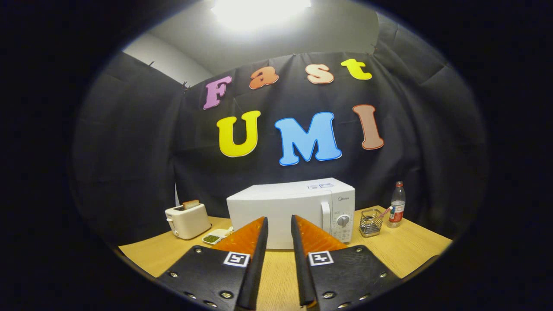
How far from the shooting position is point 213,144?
2.812ft

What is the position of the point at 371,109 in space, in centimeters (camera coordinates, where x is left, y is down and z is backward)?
(-54.7, -35.7, -67.1)

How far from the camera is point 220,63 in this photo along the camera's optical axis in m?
1.74

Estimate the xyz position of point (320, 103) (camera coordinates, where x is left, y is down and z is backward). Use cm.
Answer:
(-24.0, -39.6, -75.2)

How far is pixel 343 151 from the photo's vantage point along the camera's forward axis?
0.70 m

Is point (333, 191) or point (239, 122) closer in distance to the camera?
point (333, 191)

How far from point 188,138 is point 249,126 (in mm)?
523

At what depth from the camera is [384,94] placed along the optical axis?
0.65 metres

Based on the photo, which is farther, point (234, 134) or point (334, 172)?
point (234, 134)

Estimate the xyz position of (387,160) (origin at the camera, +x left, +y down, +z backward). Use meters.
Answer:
(-0.598, -0.001, -0.628)

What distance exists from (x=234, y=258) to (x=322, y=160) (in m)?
0.71

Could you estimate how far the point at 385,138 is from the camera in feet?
2.10

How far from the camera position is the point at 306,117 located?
761 mm

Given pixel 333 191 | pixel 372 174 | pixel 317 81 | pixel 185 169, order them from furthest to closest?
pixel 185 169 > pixel 317 81 > pixel 372 174 > pixel 333 191

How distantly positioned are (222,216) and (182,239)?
1.200 ft

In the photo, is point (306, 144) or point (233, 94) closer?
point (306, 144)

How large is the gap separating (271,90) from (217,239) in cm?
101.4

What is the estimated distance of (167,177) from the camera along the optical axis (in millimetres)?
811

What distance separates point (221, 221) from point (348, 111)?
1050 millimetres

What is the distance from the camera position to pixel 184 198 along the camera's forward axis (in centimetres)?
86.8

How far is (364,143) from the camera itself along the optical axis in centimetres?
67.4

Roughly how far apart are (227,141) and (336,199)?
2.410 ft

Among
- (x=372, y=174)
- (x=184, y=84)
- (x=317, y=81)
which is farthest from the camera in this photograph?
(x=184, y=84)
